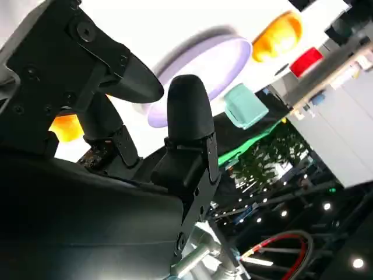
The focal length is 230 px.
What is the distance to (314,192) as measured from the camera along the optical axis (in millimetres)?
4138

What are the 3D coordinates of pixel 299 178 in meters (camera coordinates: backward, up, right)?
(-4.291, -0.688, 2.135)

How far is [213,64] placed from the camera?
36.1cm

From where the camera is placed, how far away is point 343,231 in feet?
10.417

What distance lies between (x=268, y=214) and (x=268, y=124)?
3708 millimetres

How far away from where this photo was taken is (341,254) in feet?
9.433

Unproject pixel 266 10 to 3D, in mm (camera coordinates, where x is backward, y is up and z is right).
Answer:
(-323, 189, 114)

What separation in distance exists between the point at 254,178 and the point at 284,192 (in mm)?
708

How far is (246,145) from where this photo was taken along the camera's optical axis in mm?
1168

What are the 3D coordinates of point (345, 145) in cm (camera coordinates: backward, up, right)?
(-226.8, -2.6, 159.0)

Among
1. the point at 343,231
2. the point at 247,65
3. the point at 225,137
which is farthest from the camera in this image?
the point at 343,231

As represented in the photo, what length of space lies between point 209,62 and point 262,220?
457.5cm

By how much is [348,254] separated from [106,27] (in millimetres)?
3691

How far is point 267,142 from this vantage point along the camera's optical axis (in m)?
3.870

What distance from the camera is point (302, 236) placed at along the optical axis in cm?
357.8

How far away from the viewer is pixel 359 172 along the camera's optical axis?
2.313 metres

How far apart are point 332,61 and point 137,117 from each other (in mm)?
2030

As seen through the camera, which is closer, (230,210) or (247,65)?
(247,65)

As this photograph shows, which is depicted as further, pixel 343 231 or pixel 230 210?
pixel 230 210

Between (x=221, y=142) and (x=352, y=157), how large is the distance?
1.963 metres

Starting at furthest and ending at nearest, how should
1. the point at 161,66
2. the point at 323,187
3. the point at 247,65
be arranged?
the point at 323,187, the point at 247,65, the point at 161,66

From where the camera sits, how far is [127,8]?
6.93 inches
